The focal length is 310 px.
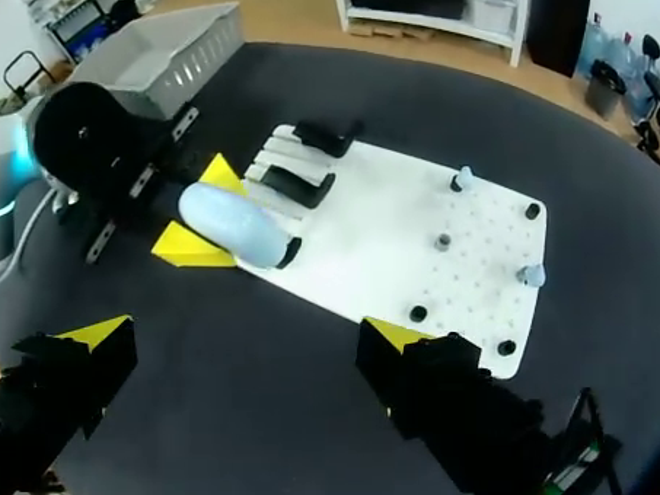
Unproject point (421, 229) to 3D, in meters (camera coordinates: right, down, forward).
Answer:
(0.077, -0.014, 0.251)

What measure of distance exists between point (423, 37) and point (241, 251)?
1.97 m

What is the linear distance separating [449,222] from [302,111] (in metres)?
0.21

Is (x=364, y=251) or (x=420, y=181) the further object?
(x=420, y=181)

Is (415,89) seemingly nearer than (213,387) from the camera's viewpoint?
No

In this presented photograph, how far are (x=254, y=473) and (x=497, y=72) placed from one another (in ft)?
6.31

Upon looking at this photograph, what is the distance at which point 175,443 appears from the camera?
0.20m

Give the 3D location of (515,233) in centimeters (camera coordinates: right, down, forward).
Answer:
(16.6, -0.7, 23.8)

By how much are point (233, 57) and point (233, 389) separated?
47.1 cm

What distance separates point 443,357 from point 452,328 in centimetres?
15.3

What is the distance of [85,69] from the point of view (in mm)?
391

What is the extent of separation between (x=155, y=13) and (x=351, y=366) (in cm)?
422.2

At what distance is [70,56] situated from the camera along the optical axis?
2.01 m

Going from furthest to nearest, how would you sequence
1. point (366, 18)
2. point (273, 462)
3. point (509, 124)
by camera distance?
point (366, 18) > point (509, 124) > point (273, 462)

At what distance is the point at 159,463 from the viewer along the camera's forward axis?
0.19m

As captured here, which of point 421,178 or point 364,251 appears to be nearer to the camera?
point 364,251

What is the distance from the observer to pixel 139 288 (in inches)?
10.29

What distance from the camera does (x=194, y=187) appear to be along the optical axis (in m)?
0.13

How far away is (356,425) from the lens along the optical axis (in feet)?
0.66

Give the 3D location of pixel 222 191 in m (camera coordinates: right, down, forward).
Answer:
(-0.049, -0.026, 0.135)

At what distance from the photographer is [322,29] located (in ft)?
5.49

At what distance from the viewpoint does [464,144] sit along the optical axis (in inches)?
11.30

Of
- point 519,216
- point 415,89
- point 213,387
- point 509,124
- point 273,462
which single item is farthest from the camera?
point 415,89
